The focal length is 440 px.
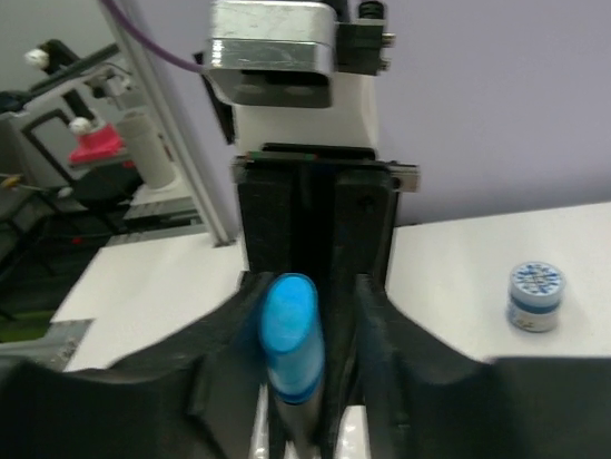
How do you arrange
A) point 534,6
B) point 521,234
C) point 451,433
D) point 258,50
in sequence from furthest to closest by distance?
point 521,234
point 534,6
point 258,50
point 451,433

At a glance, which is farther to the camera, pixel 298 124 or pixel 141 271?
pixel 141 271

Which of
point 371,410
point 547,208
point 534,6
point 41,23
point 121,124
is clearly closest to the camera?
point 371,410

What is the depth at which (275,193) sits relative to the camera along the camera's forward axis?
6.72 inches

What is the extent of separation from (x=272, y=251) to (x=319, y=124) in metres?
0.055

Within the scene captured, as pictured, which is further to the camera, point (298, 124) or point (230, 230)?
point (230, 230)

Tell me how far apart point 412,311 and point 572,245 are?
0.278 meters

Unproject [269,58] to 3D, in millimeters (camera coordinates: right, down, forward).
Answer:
(-11, -54, 138)

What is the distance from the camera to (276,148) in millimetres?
183

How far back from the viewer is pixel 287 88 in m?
0.150

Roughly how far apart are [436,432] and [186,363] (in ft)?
0.140

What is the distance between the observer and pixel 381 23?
14.5 cm

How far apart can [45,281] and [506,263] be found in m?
2.489

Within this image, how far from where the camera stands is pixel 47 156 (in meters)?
1.861

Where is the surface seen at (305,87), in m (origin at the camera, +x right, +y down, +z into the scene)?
(0.000, -0.048, 0.148)

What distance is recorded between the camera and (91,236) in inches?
106.49

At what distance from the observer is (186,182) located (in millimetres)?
811

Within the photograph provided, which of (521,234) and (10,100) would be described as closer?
(521,234)

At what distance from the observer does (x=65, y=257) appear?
8.481 ft

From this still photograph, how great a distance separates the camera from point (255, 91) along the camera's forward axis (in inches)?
6.15

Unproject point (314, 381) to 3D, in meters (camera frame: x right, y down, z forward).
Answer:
(0.003, 0.048, 0.137)

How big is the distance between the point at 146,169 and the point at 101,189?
743mm

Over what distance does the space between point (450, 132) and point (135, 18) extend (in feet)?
1.709
